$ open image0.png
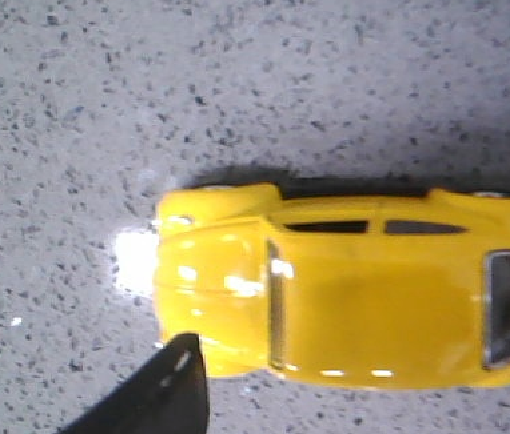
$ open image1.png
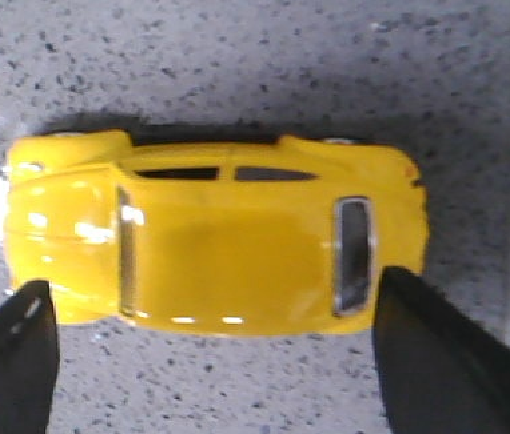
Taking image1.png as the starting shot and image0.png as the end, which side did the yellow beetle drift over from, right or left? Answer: left
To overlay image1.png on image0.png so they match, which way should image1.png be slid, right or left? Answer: right
